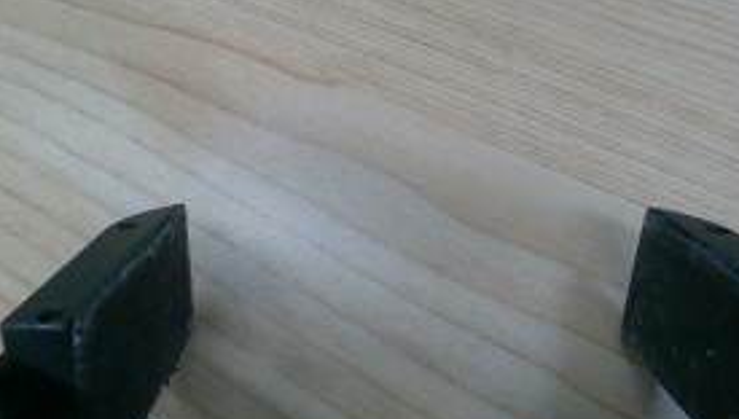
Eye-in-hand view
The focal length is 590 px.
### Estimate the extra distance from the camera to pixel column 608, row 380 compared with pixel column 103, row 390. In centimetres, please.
~3.6cm.

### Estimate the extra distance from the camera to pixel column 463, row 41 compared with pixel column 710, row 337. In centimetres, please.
~6.4cm.

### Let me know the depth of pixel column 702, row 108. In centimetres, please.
~12.8cm.

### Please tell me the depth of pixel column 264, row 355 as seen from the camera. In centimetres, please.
~10.0cm.

